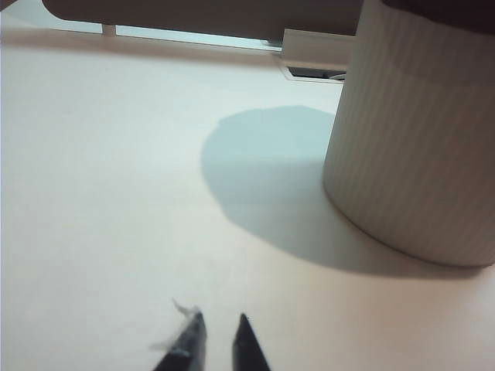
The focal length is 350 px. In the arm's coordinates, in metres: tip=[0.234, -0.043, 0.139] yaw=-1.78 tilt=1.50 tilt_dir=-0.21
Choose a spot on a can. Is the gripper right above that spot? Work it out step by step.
Can: pixel (418, 139)
Spot straight below the gripper: below the picture
Offset right in the picture ≈ 0.119 m
Offset up in the picture ≈ 0.160 m
Picture right, in the arm's axes = (cos(yaw), sin(yaw)) = (cos(-1.78), sin(-1.78)) = (-0.208, -0.978)
Picture up, in the arm's axes = (-sin(yaw), cos(yaw)) = (0.978, -0.208)
Move = offset right × picture right + offset up × picture up = 0.119 × (-0.208, -0.978) + 0.160 × (0.978, -0.208) = (0.132, -0.150) m
New position = tip + move = (0.234, -0.043) + (0.132, -0.150) = (0.366, -0.193) m
Length of the move = √(0.132² + (-0.150)²) = 0.200 m
Lined up (within 0.02 m)? 0.200 ≥ 0.02, so no
